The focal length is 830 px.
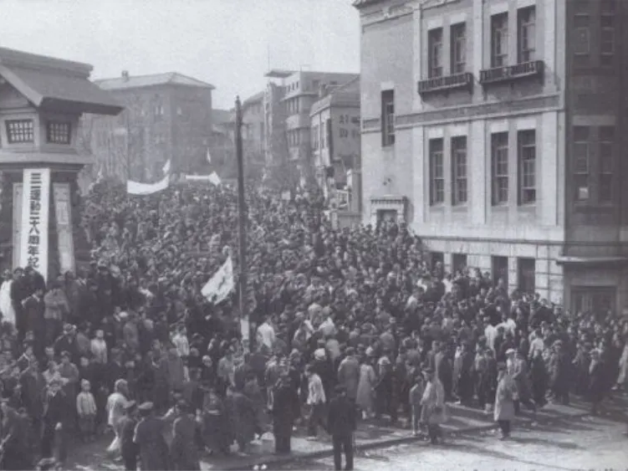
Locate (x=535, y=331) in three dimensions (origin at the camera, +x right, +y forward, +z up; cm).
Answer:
(494, 1860, -215)

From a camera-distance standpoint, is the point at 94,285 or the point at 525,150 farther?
the point at 525,150

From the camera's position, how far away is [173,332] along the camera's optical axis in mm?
16769

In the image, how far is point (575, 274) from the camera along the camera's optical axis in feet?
71.0

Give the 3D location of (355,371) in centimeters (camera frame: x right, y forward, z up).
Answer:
(81, 1619, -265)

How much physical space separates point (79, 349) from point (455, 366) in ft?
25.3

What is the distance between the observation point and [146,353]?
15.3 metres

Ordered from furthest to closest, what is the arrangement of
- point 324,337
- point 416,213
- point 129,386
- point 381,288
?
point 416,213 > point 381,288 > point 324,337 > point 129,386

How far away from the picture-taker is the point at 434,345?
17152 millimetres

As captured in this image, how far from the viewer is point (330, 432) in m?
13.5

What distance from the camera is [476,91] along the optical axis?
25413 mm

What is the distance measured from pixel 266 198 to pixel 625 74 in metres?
16.5

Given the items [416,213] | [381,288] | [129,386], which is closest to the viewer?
[129,386]

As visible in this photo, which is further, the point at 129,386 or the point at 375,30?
the point at 375,30

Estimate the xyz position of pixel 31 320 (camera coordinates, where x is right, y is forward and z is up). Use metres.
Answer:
(-5.21, 15.34, -1.57)

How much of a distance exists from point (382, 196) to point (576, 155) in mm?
9117

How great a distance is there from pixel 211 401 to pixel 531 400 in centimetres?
714

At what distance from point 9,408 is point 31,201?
17.2 ft

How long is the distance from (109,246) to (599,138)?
46.0 ft

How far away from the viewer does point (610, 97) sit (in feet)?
69.9

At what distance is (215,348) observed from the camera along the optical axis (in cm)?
1619

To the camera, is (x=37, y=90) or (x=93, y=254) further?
(x=93, y=254)

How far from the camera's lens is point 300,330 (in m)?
17.4
